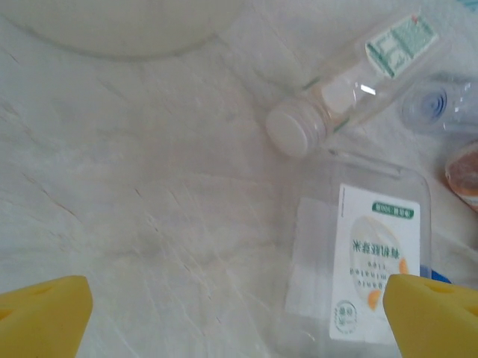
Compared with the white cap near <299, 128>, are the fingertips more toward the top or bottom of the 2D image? The fingertips are nearer the bottom of the 2D image than the white cap near <299, 128>.
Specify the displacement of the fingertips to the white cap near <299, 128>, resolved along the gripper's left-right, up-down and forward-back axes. Move the gripper 41 millimetres right, 20 millimetres up and 115 millimetres forward.
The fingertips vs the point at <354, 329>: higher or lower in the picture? The fingertips are higher in the picture.
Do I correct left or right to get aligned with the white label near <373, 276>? Right, judging by the image.
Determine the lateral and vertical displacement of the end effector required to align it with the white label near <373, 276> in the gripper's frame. The sideways and vertical offset from the gripper's axis to the white label near <373, 276> is 81 millimetres right and 54 millimetres down.
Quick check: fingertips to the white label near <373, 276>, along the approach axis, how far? That'd be 61 millimetres.
